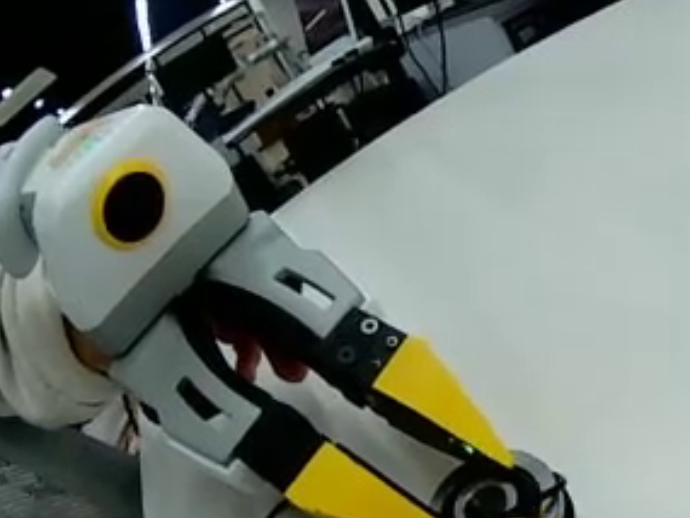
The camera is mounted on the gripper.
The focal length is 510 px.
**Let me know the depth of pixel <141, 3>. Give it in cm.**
428.9

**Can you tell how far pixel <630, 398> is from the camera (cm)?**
14.7

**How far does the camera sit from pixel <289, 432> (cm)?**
14.2

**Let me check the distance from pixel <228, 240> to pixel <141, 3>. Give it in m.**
5.187

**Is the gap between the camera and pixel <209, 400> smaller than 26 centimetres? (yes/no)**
Yes

